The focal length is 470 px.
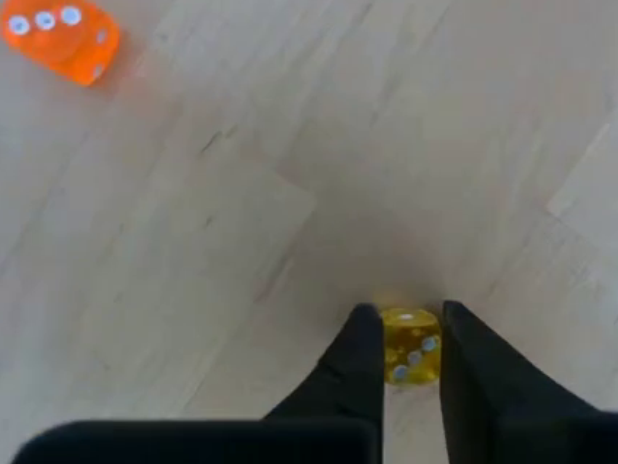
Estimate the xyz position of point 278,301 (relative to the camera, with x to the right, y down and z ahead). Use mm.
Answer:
(-5, 13, 87)

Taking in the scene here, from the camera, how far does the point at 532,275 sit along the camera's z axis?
0.299 ft

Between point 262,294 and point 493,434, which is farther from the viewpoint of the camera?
point 262,294

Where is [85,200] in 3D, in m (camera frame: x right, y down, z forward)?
(-0.036, -0.005, 0.080)

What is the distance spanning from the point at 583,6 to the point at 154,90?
0.08 metres

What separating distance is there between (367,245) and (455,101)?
3.0 centimetres

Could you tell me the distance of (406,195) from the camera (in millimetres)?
85

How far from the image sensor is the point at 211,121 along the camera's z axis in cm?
7.9

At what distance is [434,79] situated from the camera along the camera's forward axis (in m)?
0.08

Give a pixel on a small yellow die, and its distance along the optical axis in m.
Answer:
(410, 344), 0.091 m

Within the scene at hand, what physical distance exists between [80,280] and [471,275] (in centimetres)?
7.1

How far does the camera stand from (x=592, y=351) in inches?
3.81

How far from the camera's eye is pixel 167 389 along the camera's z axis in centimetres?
8.8

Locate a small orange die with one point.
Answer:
(58, 28)

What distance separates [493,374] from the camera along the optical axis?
2.69 inches

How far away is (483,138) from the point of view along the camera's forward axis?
8.4cm

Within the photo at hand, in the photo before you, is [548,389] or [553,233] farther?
[553,233]

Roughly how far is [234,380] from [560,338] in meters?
0.07
